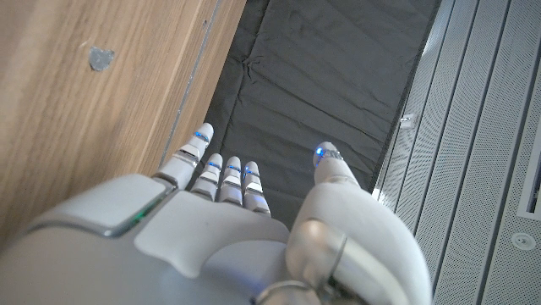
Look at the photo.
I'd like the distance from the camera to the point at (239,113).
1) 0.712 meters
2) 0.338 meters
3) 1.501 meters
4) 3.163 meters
1)
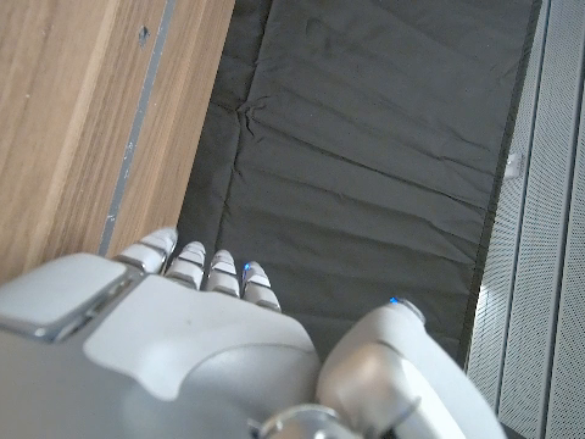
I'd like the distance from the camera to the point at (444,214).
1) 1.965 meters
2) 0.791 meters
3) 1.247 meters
2)
